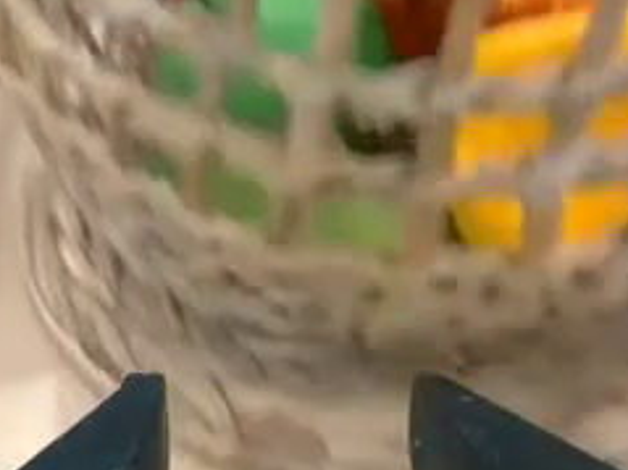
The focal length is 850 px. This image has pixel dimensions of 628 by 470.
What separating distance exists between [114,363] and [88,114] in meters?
0.114

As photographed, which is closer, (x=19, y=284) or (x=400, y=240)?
(x=400, y=240)

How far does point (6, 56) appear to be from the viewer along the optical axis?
0.224 meters

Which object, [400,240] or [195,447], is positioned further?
[195,447]

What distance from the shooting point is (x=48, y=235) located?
349 millimetres

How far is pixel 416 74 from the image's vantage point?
6.09 inches

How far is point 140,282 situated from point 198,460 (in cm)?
7.5

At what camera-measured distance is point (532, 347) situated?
0.260 m

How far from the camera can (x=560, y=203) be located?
172 mm

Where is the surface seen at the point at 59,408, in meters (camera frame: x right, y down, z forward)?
(-0.089, 0.060, 0.288)

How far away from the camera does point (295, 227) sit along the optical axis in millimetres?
182

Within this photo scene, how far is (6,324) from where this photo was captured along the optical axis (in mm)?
327

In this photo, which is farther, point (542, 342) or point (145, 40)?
point (542, 342)

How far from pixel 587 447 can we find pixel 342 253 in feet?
0.321

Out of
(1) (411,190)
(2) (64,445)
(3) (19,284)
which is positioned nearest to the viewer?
(2) (64,445)

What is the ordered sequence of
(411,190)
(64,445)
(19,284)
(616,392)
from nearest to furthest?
(64,445), (411,190), (616,392), (19,284)

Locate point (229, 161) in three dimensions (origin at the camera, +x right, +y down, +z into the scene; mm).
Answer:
(-18, -15, 176)

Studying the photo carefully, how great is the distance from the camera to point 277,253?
188 millimetres

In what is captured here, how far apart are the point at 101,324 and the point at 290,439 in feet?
0.298

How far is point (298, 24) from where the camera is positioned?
172 millimetres

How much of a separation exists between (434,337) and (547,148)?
0.090m

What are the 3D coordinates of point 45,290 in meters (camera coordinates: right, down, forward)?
(-0.105, 0.022, 0.326)

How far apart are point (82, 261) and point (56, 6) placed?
0.151m
